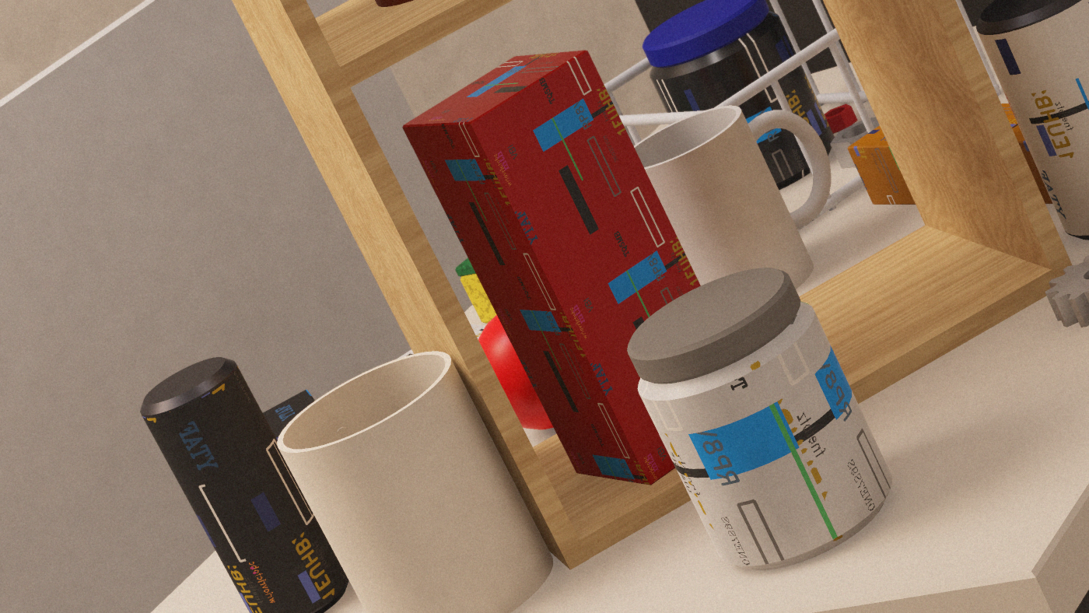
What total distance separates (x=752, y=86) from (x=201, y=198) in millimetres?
491

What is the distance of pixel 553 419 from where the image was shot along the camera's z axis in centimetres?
146.1

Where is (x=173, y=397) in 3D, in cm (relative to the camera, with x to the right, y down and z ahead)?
(-18.1, 4.5, 145.2)

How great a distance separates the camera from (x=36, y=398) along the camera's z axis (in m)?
1.873

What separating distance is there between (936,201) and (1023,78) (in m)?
0.117

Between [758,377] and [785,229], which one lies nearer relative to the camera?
[758,377]

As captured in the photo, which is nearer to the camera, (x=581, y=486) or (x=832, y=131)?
(x=581, y=486)

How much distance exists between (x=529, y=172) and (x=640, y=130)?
3.893m

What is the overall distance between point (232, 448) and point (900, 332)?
1.085 ft

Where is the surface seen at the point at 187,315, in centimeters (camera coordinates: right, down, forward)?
(-23.9, 0.6, 199.1)

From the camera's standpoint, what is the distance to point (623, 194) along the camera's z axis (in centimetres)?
140.0

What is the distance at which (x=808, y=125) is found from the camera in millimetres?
1639

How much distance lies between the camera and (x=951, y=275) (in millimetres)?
1489

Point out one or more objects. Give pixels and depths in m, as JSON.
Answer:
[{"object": "nut", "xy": [841, 117], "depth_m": 1.852}, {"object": "jar", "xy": [759, 420], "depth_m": 1.251}]

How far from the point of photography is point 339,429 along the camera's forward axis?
1.426m

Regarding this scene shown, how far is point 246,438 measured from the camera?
146.2 cm

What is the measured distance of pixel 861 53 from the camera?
1531mm

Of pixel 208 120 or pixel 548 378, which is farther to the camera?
pixel 208 120
